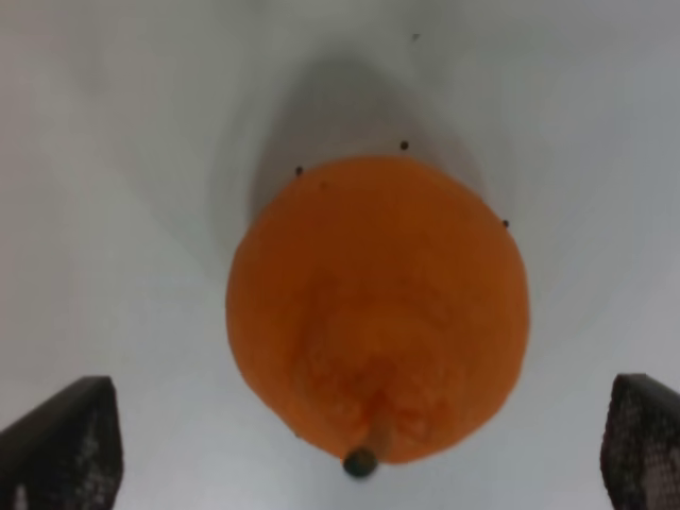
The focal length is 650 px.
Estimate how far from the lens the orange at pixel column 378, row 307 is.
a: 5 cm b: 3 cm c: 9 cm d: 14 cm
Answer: d
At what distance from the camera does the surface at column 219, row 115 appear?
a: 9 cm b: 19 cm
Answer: b
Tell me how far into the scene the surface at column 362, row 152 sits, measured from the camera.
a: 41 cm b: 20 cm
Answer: b
